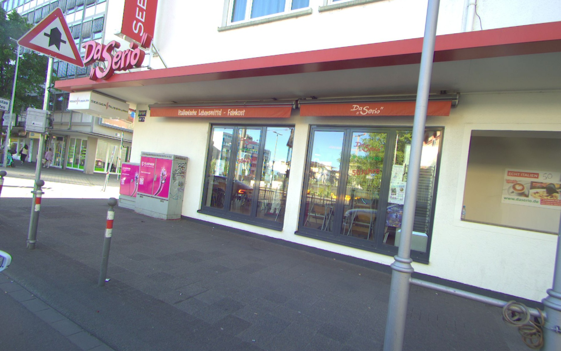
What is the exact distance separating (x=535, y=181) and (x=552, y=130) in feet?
7.05

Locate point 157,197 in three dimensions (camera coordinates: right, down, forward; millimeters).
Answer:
(-3436, 369, 8008)

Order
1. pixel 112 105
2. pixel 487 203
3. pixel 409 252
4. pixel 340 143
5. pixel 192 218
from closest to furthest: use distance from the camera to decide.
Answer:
pixel 409 252
pixel 487 203
pixel 192 218
pixel 112 105
pixel 340 143

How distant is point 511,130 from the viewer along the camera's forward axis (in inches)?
184

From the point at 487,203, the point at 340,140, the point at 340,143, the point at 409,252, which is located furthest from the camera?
the point at 340,143

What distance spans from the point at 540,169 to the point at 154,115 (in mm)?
9611

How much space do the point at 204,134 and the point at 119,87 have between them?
8.17ft

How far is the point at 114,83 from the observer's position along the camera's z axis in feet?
24.3

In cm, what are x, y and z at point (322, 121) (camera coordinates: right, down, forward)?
(88, -130, 632)

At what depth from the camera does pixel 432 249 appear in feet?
16.6

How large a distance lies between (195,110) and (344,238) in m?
4.92

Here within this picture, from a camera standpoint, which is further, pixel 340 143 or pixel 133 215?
pixel 340 143

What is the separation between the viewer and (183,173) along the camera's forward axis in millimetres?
8110

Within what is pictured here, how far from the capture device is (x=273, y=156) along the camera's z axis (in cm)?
1388

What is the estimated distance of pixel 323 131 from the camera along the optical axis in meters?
6.36

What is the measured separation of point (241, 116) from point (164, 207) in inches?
127

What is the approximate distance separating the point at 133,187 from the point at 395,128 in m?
7.54

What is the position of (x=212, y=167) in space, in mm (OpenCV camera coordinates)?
(-1944, -437, 8055)

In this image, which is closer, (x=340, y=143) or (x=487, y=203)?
(x=487, y=203)

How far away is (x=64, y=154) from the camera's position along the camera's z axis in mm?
25967

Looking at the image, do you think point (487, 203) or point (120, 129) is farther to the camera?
point (120, 129)

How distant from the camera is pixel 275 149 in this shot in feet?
53.4

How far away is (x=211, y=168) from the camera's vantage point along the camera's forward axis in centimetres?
815
